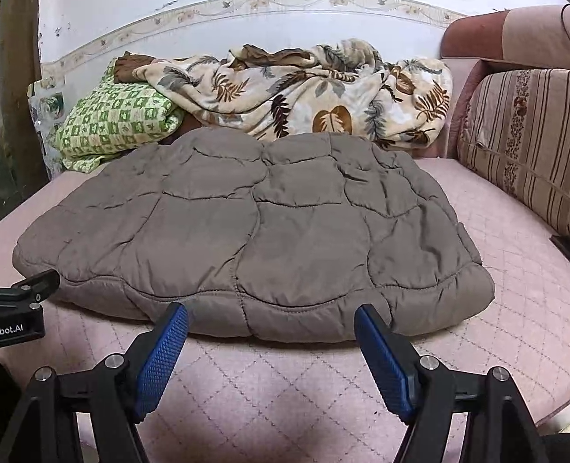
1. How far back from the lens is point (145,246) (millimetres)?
About 194 millimetres.
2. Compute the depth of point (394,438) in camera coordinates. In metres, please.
0.142 metres from the camera.
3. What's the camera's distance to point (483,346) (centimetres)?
About 18.6 centimetres.
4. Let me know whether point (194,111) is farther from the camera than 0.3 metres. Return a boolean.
true
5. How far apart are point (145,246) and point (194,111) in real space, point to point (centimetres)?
It's about 60.4 centimetres.
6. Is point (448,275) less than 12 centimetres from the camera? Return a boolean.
false
